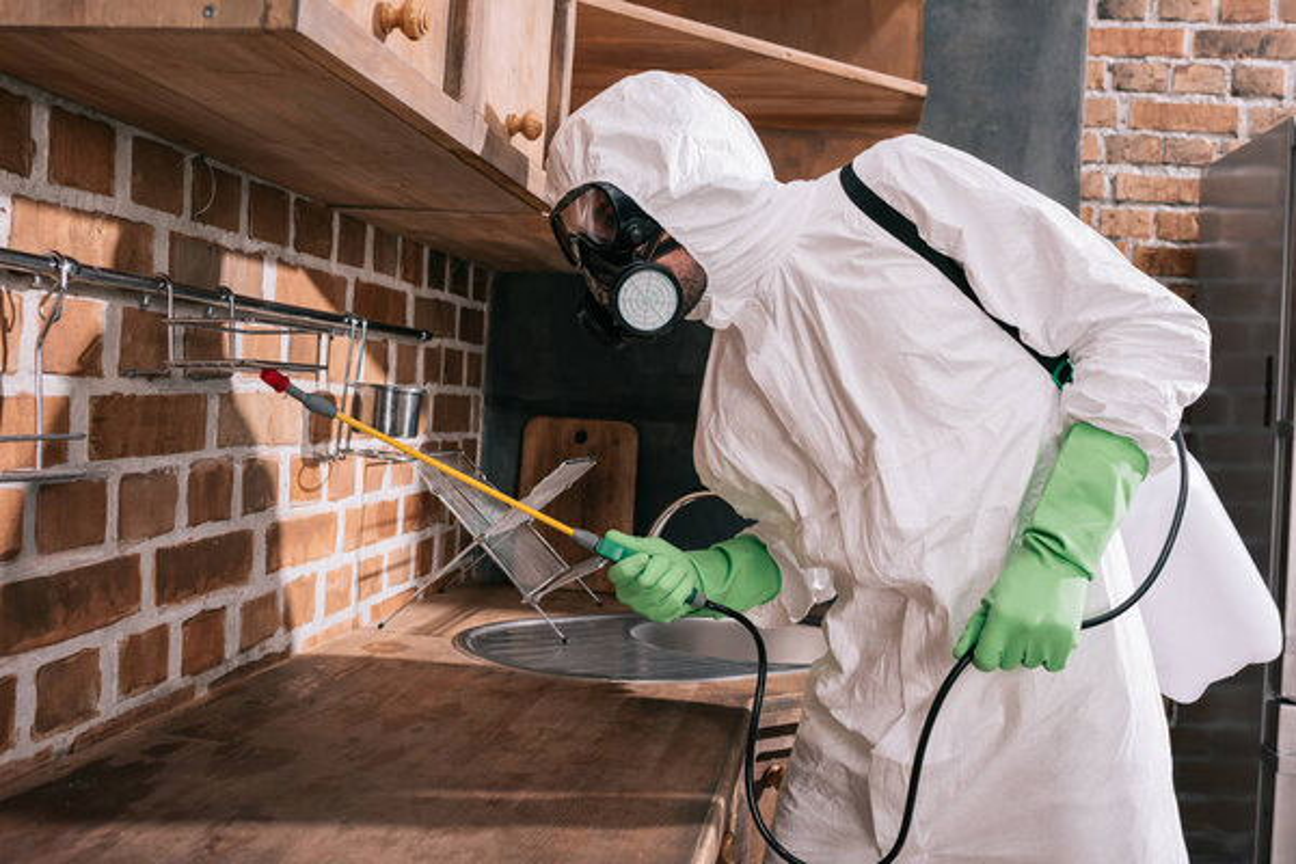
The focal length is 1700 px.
Kindly provide the distance between the metal sink basin at <636, 646> and pixel <1264, 297>. Measure in feet. Close to 4.8 feet.
Kindly provide the distance between the red brick at <81, 236> and the respirator mask at <618, 264>. Measure in feet. Close to 1.9 feet.
Kindly provide the distance between the yellow spray wand at <439, 465> and the green rubber glove at <1057, 556>. Measure in feet. Close to 2.2 feet.
Kindly provide the distance between pixel <288, 504> and the protective suit hood at <683, 176>. Measure in feet. Close to 2.4 feet.
Kindly provide the distance between pixel <1040, 340> and pixel <160, 491>. Measure in feet. Close to 3.3 feet.
Work out how far the yellow spray wand at <439, 465> is from the camera's viewpoint. Measure in feet. Close to 6.2 feet.
